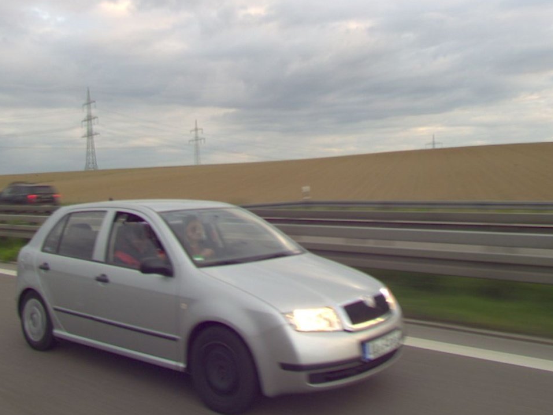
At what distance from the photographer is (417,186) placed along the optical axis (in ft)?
219

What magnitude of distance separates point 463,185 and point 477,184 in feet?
7.21

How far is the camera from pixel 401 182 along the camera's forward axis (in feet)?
237

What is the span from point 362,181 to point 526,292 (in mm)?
71607

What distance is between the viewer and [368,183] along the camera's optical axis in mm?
75030

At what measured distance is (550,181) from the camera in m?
62.4

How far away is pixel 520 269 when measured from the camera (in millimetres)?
6743

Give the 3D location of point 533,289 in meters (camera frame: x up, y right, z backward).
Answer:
(-0.95, 3.08, -7.16)

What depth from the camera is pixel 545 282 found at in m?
6.93

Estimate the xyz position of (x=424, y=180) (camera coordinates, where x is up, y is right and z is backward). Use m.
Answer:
(3.32, 18.30, -72.73)

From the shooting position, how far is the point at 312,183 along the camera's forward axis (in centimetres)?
8020

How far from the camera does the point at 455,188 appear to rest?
62.2 m

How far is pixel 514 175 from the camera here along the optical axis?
70842mm

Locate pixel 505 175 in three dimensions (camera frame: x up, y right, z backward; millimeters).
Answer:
(3806, 27903, -71789)
